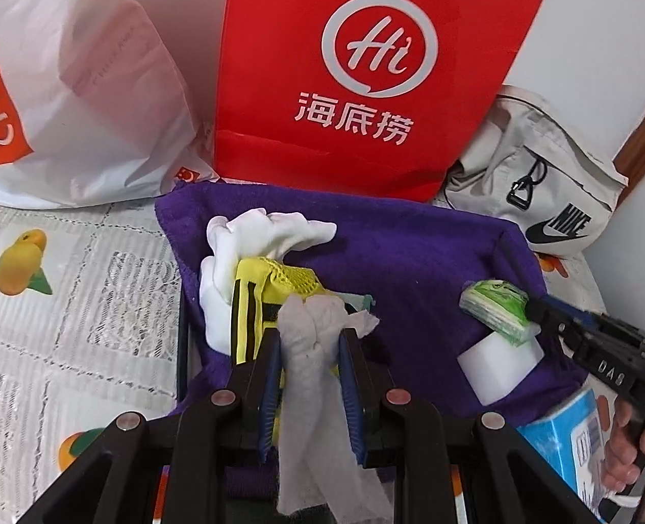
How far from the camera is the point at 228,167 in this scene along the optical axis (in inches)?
10.81

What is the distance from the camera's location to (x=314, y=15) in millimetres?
163

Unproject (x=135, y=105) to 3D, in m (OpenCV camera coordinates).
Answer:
(-0.126, -0.106, 0.166)

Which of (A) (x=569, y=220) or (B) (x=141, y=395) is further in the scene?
(A) (x=569, y=220)

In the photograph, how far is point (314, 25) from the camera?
16.9 centimetres

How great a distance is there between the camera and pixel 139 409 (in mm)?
153

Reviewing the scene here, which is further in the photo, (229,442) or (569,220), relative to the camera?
(569,220)

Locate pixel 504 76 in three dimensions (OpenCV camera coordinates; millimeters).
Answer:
(153, -153, 195)

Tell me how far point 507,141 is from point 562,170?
0.081 metres

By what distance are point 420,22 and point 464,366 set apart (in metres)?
0.263

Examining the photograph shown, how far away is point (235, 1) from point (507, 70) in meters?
0.217

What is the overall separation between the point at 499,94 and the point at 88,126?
0.360m

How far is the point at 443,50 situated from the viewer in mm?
181

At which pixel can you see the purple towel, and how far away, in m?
(416, 250), 0.289 m

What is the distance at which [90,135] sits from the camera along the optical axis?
149 millimetres

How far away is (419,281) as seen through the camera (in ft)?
0.890

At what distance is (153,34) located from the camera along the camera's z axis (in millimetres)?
153

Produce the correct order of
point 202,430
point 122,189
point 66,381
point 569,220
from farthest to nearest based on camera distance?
1. point 569,220
2. point 122,189
3. point 66,381
4. point 202,430
